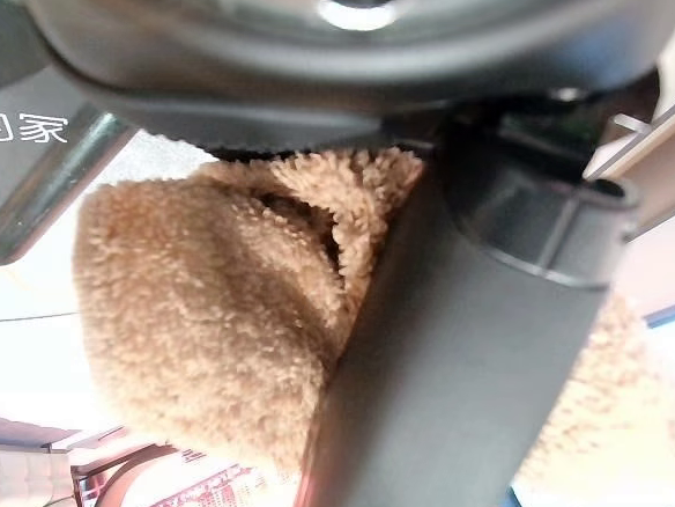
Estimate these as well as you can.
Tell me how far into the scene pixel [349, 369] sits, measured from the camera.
I'd estimate 6.9 cm.
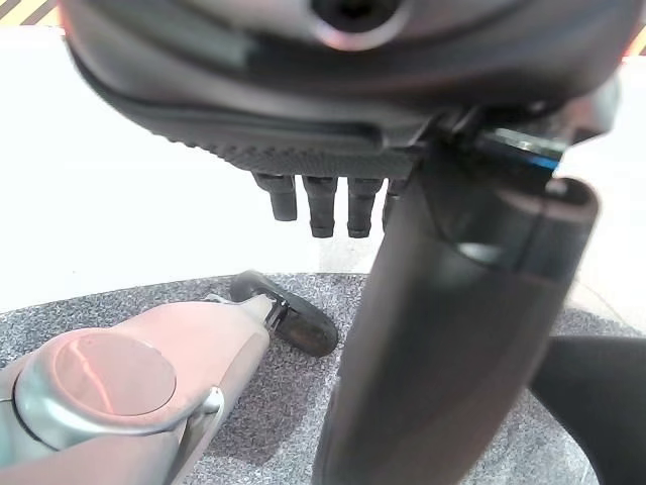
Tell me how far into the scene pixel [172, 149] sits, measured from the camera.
I'd estimate 47.3 cm.
